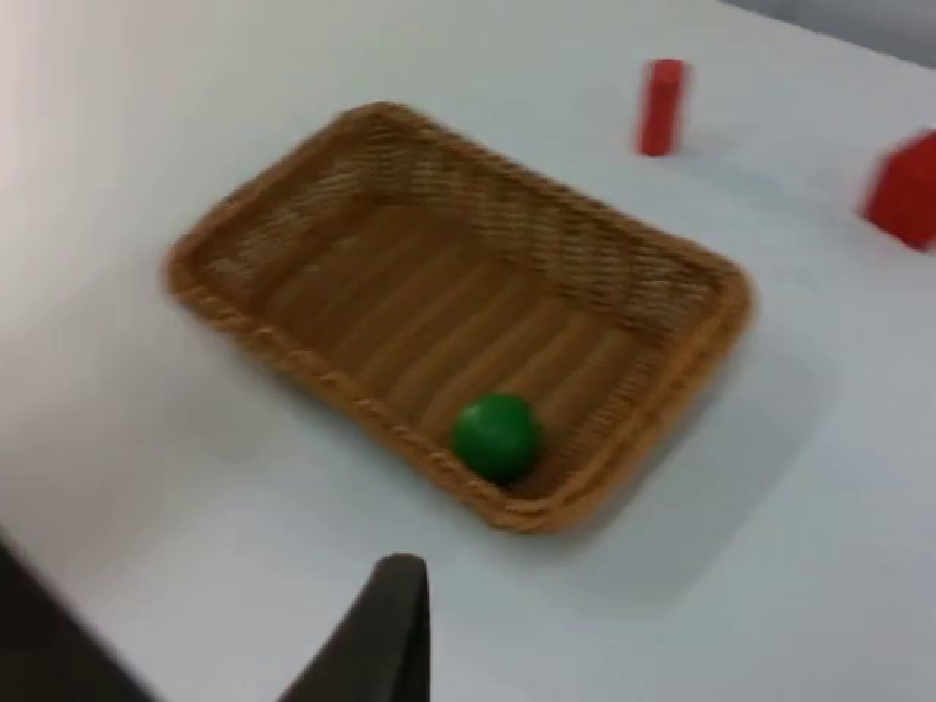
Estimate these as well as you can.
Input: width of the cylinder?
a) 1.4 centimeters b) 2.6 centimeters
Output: b) 2.6 centimeters
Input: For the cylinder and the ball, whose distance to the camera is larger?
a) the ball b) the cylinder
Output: b) the cylinder
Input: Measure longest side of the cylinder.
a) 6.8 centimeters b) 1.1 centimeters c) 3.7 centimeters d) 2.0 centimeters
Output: a) 6.8 centimeters
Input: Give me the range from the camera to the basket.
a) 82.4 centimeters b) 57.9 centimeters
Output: b) 57.9 centimeters
